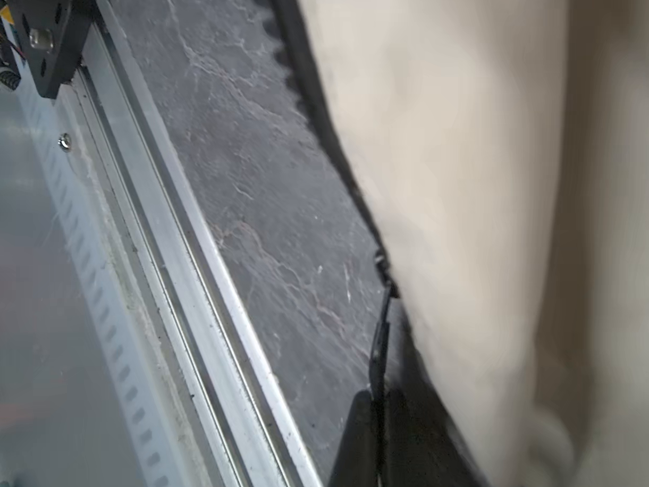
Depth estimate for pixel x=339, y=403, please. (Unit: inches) Close to 4.6 inches.
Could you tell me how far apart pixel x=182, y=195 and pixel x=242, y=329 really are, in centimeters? I'd say 6.1 centimeters.
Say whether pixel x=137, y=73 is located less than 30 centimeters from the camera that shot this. yes
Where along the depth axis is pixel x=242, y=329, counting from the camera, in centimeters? Approximately 14.7 centimeters.
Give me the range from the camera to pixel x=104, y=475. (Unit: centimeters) 24.7 centimeters from the camera.
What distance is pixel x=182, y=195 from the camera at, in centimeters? I'd say 16.5 centimeters.
